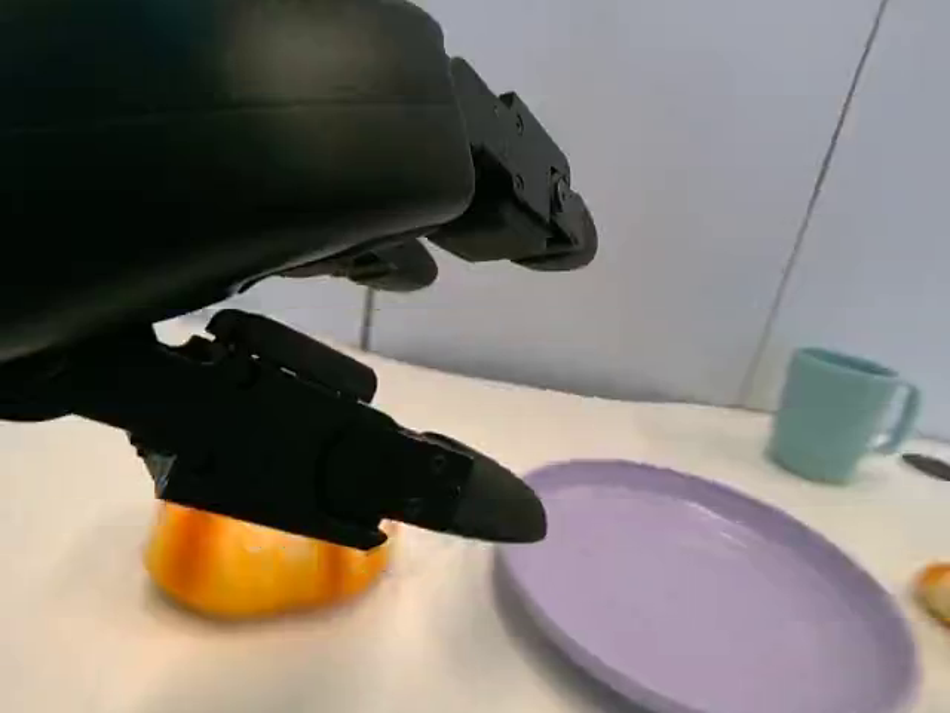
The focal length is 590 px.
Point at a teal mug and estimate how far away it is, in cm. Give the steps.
Position in the image: (831, 415)
Edges: (777, 403), (907, 437)
Apparent span = √((907 − 777)² + (437 − 403)²) = 134 px
Actual span ≈ 11.2 cm
Distance = focal length × actual span / apparent span = 590 × 11.2 / 134 = 49.3 cm
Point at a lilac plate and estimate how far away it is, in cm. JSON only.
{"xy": [713, 594], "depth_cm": 29.8}
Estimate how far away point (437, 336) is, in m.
0.575
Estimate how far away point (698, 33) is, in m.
0.476
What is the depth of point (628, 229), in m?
0.539
